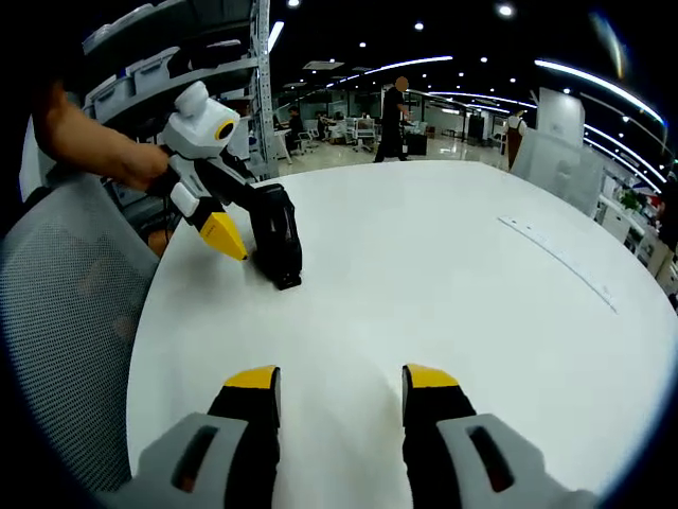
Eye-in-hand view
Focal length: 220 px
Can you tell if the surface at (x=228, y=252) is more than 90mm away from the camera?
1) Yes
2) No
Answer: 1
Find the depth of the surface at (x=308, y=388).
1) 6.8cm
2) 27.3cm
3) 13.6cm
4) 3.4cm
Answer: 3
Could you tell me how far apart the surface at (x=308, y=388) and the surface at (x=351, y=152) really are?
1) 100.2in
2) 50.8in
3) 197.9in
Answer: 3
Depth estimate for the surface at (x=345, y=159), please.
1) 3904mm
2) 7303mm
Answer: 1
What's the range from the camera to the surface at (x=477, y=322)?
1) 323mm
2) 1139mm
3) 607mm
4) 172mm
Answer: 4
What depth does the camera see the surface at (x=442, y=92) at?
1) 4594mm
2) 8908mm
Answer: 1
